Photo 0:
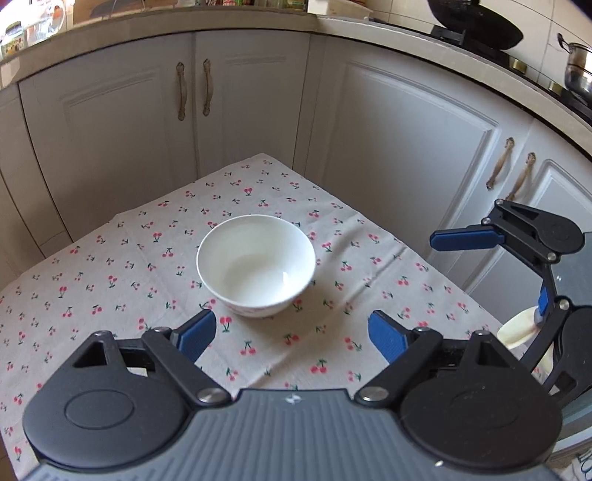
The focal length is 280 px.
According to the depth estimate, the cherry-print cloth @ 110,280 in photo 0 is 27 centimetres from the camera.
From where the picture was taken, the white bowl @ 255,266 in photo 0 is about 30 centimetres away.
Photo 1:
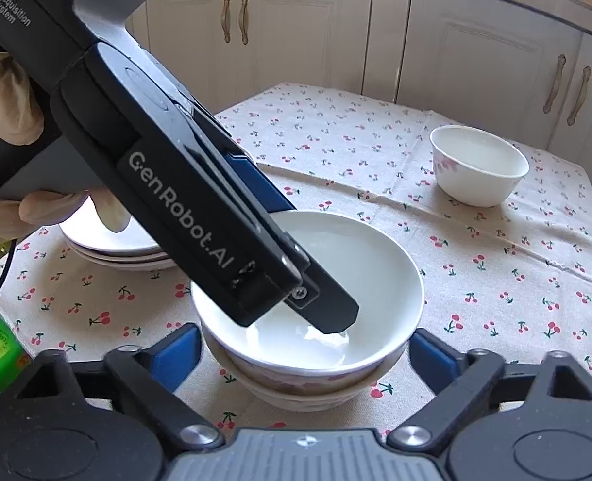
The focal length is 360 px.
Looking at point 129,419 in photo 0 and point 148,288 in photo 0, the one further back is point 148,288 in photo 0.
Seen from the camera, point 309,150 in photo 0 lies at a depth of 87 centimetres.
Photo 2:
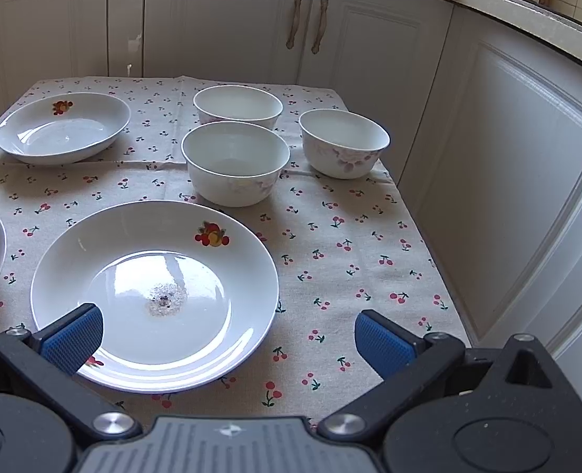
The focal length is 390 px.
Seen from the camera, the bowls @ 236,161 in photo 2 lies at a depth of 42 centimetres.
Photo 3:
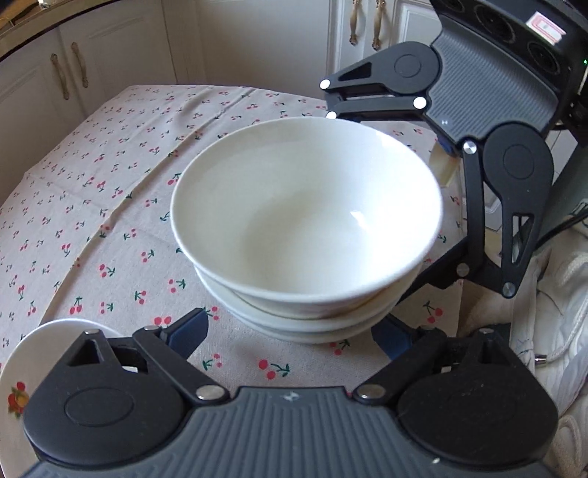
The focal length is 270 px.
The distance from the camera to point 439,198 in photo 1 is 35 centimetres.
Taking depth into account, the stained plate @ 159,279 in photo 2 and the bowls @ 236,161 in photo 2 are 18 centimetres apart.
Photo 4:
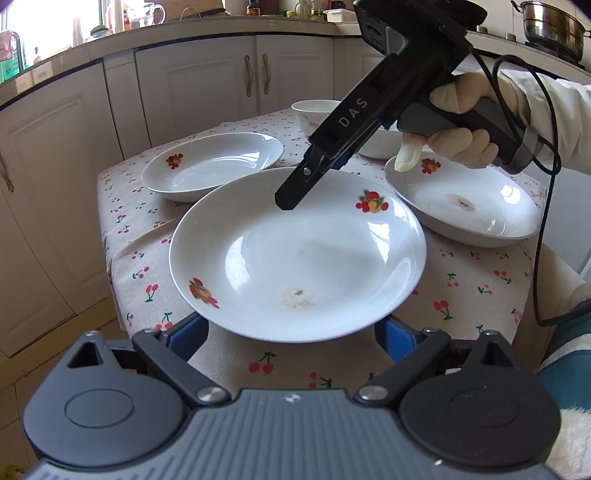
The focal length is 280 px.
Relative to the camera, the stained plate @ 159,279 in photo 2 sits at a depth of 29 centimetres.
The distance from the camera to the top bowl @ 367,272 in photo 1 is 18 centimetres.
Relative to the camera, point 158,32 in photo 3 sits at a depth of 59 centimetres.
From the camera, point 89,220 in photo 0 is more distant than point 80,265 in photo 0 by 23 centimetres.
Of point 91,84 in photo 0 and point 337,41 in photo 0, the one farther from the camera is point 337,41 in photo 0.
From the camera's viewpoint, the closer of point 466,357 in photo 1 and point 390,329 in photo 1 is point 466,357 in photo 1.
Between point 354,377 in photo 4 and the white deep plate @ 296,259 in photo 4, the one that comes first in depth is point 354,377 in photo 4.
